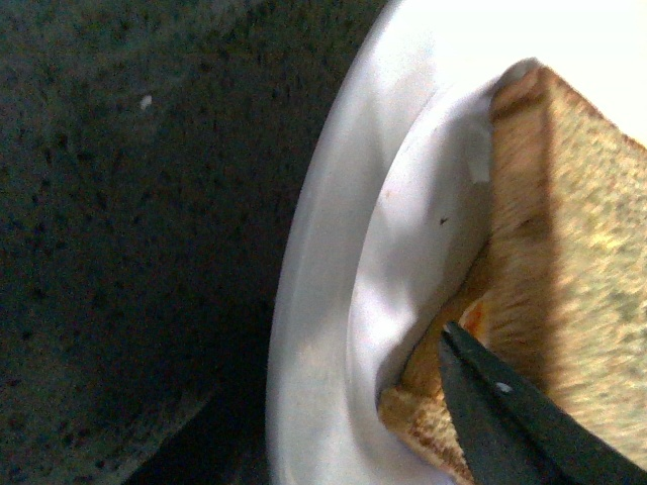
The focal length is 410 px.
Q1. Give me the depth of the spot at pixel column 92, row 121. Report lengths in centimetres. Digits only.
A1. 6.6

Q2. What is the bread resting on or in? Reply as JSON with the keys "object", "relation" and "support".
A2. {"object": "bread", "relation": "on", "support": "white dish"}

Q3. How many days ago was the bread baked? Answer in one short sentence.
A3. I can't tell from the photo when the bread was baked.

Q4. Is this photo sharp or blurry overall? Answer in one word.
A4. Blurry

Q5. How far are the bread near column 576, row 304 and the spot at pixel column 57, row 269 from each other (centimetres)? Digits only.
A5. 11.6

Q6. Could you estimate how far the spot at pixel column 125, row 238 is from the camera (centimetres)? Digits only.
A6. 7.3

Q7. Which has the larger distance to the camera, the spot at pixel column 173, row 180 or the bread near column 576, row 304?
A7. bread near column 576, row 304

